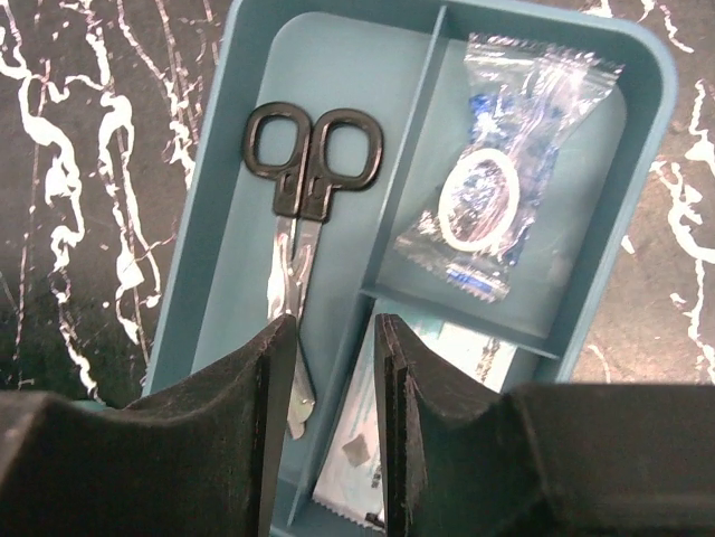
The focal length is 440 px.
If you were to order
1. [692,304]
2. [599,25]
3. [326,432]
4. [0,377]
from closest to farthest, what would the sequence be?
[599,25], [692,304], [326,432], [0,377]

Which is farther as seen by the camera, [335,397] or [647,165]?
[335,397]

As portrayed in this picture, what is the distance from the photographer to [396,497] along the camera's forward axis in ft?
0.302

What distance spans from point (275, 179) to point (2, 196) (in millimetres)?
159

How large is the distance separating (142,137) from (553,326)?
20.3 centimetres

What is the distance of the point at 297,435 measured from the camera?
7.83 inches

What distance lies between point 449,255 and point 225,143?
0.104 m

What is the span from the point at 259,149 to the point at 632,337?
0.171m

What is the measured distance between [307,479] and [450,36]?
0.189 metres

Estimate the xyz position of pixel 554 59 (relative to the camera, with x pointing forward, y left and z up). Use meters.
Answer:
(0.151, -0.068, 0.074)

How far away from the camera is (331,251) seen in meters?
0.191

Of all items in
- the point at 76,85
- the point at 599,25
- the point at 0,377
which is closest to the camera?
the point at 599,25

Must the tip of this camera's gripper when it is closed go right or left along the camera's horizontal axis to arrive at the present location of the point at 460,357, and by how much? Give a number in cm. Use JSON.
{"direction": "right", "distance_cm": 5.0}

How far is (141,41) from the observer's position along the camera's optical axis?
20.5cm

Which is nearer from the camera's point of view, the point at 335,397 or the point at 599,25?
the point at 599,25

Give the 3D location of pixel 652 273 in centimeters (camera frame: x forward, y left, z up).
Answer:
(16.2, -11.0, 0.0)

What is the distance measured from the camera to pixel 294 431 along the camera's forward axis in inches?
7.85

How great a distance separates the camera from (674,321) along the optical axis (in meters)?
0.161

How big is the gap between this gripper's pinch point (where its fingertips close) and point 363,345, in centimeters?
4.3

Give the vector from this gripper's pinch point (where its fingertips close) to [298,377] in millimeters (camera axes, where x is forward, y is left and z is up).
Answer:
(44, 18, -29)

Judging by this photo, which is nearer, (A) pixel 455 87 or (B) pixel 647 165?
(B) pixel 647 165

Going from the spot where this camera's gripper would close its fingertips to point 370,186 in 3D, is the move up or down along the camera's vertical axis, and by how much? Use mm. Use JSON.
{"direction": "up", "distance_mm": 53}

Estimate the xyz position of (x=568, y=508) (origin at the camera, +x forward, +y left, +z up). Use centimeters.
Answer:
(2.9, -1.4, -1.6)

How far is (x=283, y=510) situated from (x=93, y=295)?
0.142 m

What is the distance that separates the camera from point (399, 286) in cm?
18.5

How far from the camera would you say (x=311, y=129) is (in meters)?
0.187

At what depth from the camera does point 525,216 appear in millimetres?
170
